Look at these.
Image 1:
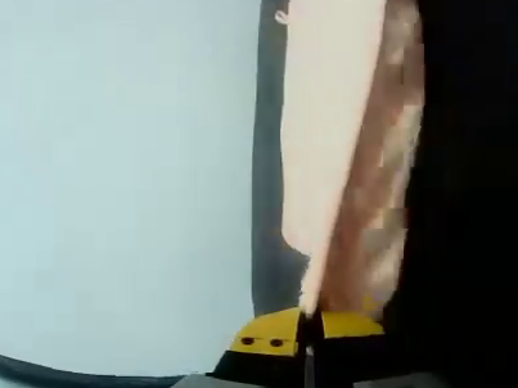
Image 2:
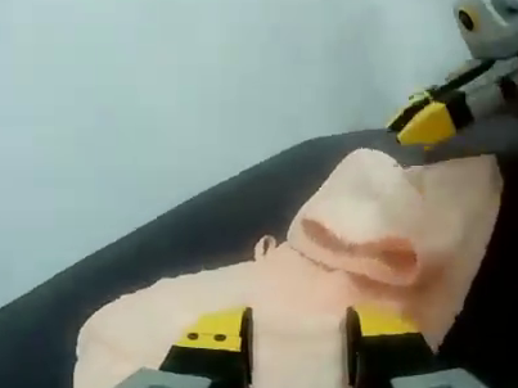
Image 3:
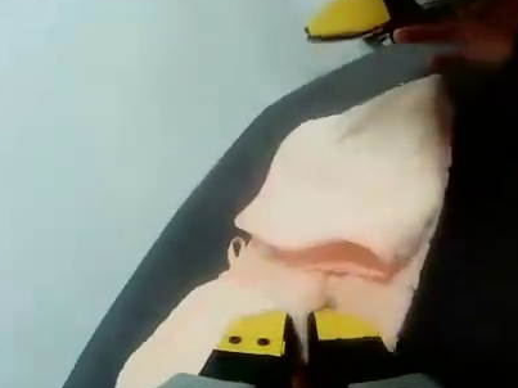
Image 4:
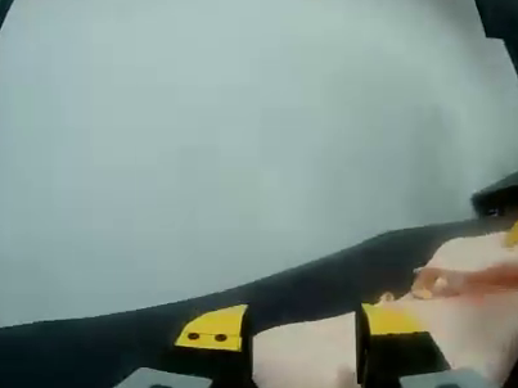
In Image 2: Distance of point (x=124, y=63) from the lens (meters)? 0.508m
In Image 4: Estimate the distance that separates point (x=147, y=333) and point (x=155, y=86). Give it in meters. 0.550m
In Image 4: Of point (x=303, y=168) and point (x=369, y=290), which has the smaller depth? Point (x=369, y=290)
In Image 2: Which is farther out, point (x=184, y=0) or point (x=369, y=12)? Point (x=369, y=12)
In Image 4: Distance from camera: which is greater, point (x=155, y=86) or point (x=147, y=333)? Point (x=155, y=86)
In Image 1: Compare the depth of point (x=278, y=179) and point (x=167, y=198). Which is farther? Point (x=167, y=198)
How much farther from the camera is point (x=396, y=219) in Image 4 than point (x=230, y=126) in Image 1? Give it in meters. 0.279m
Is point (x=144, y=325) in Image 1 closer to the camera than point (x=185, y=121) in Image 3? Yes
